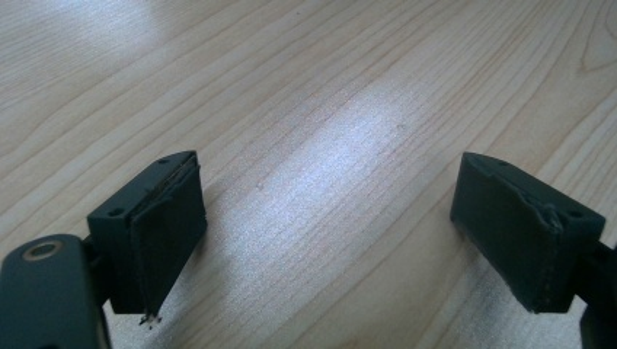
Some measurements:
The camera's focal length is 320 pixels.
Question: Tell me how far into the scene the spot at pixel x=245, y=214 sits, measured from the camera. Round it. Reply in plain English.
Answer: The distance between the lens and the spot at pixel x=245, y=214 is 0.10 meters.

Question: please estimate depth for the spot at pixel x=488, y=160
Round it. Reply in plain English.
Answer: Relative to the camera, the spot at pixel x=488, y=160 sits at a depth of 0.08 meters.

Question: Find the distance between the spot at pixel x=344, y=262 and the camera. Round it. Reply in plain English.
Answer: The spot at pixel x=344, y=262 lies at roughly 0.10 meters from the camera.

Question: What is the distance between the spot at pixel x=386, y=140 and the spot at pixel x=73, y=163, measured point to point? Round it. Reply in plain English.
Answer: In the real scene, the spot at pixel x=386, y=140 and the spot at pixel x=73, y=163 are separated by 0.11 meters, point to point.

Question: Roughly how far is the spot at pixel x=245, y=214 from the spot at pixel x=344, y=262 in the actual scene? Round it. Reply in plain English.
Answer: Measured in 3D, the distance from the spot at pixel x=245, y=214 to the spot at pixel x=344, y=262 is 0.03 meters.

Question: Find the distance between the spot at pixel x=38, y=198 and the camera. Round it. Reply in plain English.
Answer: The distance between the lens and the spot at pixel x=38, y=198 is 0.10 meters.

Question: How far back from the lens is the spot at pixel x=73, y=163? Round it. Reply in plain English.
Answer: The spot at pixel x=73, y=163 appears at a camera distance of 0.11 meters.

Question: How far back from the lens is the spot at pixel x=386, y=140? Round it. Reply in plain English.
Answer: From the viewpoint of this photo, the spot at pixel x=386, y=140 is 0.12 meters away.

